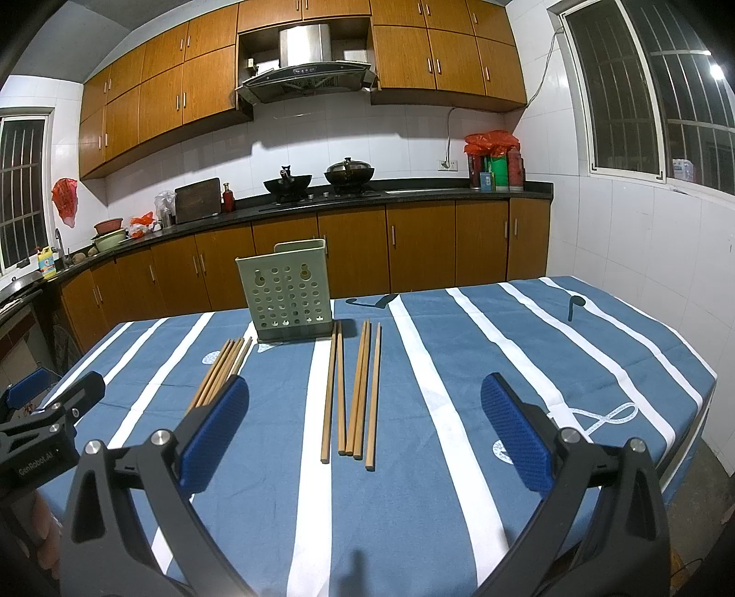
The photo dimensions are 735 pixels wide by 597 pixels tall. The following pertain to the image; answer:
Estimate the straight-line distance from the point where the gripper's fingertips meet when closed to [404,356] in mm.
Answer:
261

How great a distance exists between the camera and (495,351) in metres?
0.37

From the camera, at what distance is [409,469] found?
0.706 feet

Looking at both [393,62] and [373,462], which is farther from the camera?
[393,62]

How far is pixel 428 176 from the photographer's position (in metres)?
1.99

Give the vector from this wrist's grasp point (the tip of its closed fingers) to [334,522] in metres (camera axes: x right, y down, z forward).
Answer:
(-0.025, 0.139, 0.041)

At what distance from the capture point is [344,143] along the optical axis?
184.8 cm

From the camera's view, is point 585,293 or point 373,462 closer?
point 373,462

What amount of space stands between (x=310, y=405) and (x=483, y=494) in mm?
208

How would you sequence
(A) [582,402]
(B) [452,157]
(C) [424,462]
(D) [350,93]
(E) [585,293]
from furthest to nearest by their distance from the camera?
1. (B) [452,157]
2. (D) [350,93]
3. (E) [585,293]
4. (A) [582,402]
5. (C) [424,462]

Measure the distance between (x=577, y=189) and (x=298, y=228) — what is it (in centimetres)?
171.9

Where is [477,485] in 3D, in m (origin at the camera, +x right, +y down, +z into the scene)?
(0.095, 0.158, 0.188)

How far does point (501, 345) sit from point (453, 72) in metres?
1.91

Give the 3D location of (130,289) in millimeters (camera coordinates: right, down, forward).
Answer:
(-1690, -74, 1504)

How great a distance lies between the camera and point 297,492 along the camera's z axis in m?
0.20

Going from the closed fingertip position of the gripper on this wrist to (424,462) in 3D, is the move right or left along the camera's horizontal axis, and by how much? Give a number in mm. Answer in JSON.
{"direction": "right", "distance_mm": 52}

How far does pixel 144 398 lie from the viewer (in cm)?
29.6

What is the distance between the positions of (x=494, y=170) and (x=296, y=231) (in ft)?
4.92

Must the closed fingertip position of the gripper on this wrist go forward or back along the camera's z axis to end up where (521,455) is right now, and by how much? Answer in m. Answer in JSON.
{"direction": "back", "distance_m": 0.059}

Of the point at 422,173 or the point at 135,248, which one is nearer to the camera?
the point at 135,248

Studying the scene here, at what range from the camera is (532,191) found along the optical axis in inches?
67.37

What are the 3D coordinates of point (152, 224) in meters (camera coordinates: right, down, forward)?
(-1.762, -0.621, 1.781)

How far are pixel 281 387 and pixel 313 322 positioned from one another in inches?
5.17

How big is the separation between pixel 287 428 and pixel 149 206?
2532mm

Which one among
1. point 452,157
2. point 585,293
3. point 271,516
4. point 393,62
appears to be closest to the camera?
point 271,516

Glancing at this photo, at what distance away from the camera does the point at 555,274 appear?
1.66 m

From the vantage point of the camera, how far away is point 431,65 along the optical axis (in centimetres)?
134.4
